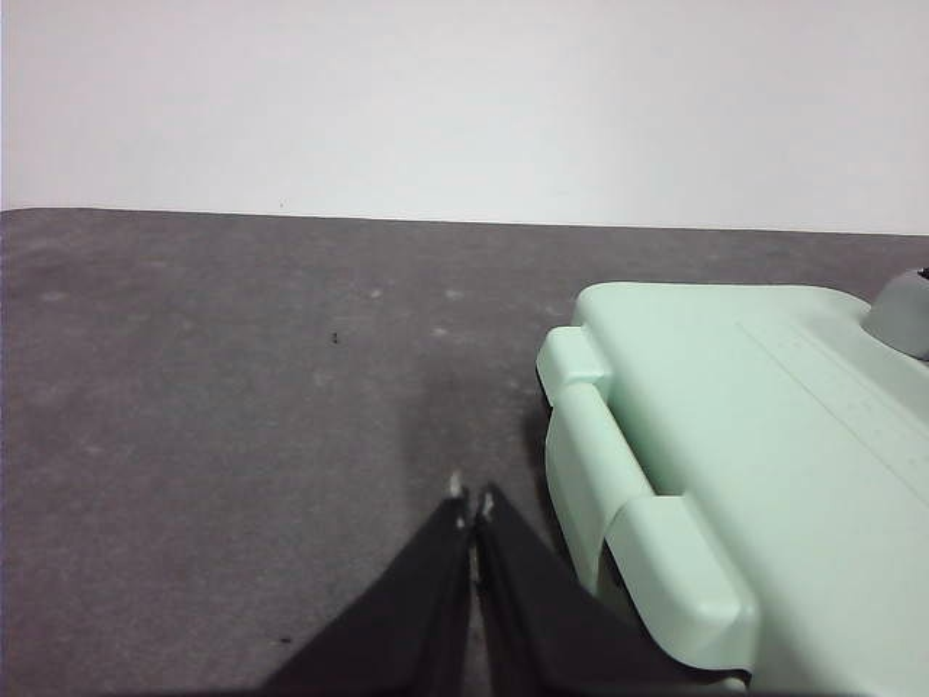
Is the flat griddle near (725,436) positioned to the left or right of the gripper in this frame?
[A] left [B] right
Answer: B
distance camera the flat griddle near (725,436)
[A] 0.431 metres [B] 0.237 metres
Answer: B
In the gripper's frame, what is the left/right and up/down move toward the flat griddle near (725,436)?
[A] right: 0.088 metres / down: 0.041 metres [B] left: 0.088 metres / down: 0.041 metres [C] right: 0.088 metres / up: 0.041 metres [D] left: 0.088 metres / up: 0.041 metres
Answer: A
